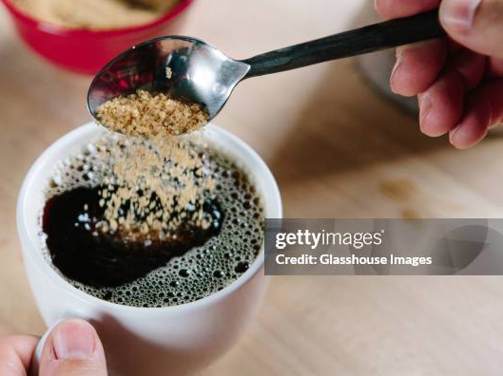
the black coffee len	7.1 centimetres
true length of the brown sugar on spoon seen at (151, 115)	3.6 centimetres
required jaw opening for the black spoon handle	0.7 centimetres
